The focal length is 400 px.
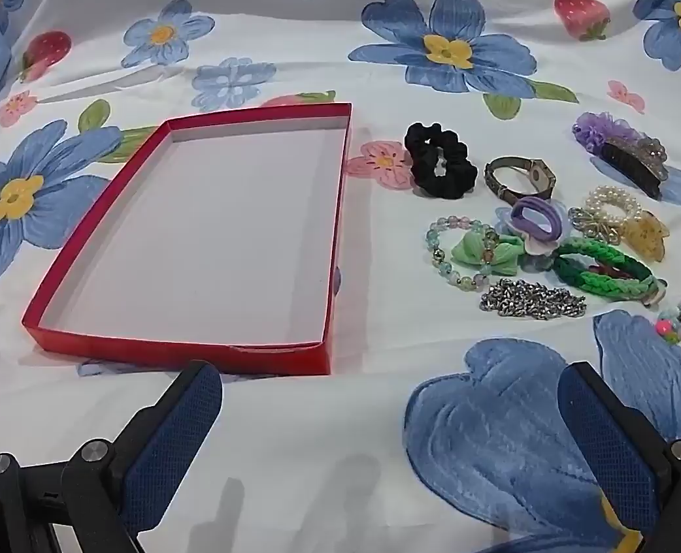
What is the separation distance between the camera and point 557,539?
127mm

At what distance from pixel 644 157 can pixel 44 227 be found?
1.985 ft

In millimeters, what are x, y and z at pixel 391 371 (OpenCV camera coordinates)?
(24, 46, 190)

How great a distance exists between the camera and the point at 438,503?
0.481 ft

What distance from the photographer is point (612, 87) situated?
19.64 inches

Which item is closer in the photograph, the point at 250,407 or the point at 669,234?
the point at 250,407

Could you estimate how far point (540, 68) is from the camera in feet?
1.661

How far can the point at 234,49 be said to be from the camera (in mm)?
484

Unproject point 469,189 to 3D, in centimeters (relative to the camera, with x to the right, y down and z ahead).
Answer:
(10.7, -7.3, 32.0)

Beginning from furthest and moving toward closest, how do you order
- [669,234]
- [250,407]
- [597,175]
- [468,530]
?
[597,175] > [669,234] > [250,407] > [468,530]

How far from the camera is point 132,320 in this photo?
24.0 centimetres

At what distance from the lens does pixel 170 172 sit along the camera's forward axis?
0.357 m

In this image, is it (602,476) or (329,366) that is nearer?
(602,476)

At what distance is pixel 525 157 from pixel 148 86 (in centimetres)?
47.6

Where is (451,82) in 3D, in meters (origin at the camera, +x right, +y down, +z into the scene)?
(0.138, -0.249, 0.460)

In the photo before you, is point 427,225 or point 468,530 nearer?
point 468,530

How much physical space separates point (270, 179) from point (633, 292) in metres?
0.302

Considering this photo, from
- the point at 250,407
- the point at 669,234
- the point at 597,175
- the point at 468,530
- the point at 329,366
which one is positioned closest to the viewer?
the point at 468,530

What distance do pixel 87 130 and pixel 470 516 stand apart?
1.749 ft

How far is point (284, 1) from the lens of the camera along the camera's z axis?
0.486 meters

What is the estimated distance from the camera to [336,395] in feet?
0.570

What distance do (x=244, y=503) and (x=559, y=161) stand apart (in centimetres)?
39.5

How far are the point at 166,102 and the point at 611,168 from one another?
1.759 ft
